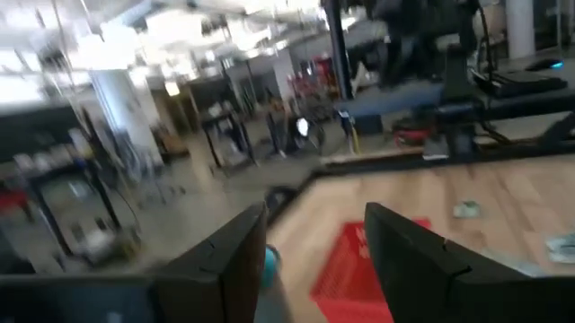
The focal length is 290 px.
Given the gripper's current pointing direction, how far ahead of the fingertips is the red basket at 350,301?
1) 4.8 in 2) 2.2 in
1
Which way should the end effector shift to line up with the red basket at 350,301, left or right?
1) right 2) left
1
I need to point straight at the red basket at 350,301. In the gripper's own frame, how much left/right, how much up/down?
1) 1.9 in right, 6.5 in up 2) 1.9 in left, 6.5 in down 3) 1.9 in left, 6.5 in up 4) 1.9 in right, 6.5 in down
4
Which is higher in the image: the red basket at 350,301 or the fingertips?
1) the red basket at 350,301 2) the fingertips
2
